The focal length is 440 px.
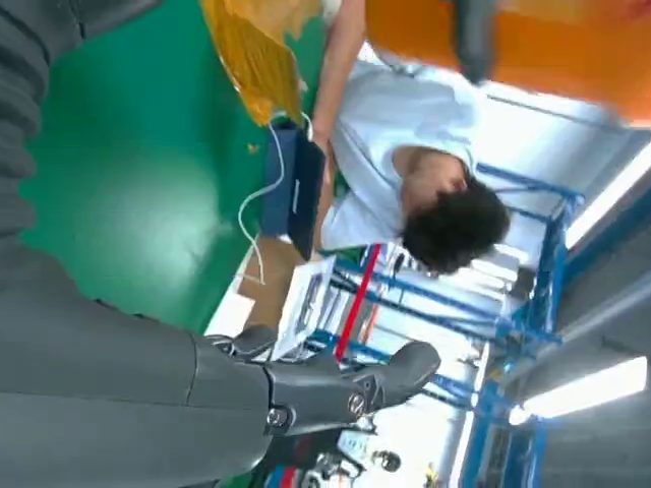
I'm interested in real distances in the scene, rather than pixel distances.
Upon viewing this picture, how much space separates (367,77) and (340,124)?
12.7cm

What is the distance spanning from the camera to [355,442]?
3.92 m

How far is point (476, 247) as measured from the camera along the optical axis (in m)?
0.90

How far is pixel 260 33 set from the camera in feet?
1.70

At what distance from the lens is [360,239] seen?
121.2 centimetres

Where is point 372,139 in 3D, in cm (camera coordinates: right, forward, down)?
(11.3, 105.0, -24.9)

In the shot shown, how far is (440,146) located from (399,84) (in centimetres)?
17.2

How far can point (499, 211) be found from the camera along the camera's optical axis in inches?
35.53

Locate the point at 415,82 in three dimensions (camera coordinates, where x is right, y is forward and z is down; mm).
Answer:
(206, 1001, -369)

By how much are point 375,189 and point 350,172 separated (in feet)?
0.29

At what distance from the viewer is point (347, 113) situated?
1065 mm

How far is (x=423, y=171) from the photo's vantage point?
978mm

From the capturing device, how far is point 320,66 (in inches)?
35.48

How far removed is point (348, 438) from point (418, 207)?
3.51 meters

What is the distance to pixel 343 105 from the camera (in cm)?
107.0

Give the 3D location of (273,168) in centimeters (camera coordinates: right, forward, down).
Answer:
(-10.0, 84.8, -14.6)
